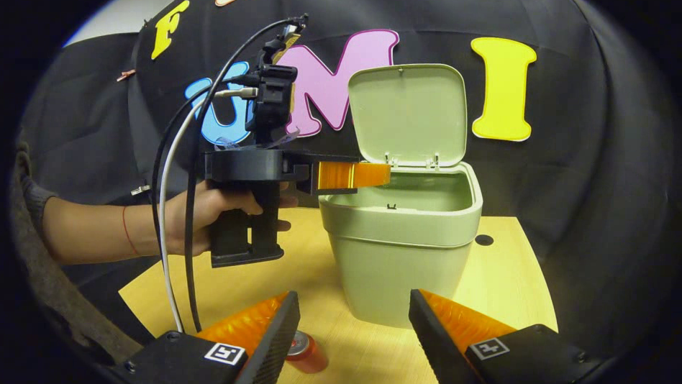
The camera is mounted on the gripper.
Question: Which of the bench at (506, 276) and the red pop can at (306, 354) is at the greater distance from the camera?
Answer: The bench.

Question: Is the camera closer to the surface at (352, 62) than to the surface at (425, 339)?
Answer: No.

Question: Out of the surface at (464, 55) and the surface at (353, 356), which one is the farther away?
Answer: The surface at (464, 55).

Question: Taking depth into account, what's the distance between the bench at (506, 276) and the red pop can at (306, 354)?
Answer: 44.9 centimeters.

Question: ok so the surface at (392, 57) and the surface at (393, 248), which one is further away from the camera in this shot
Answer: The surface at (392, 57).

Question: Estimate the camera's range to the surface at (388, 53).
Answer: 43.7 centimeters.

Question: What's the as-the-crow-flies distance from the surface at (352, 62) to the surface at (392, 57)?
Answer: 9.6 centimeters.

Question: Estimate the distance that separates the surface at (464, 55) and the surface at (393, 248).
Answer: 49.5 centimeters.

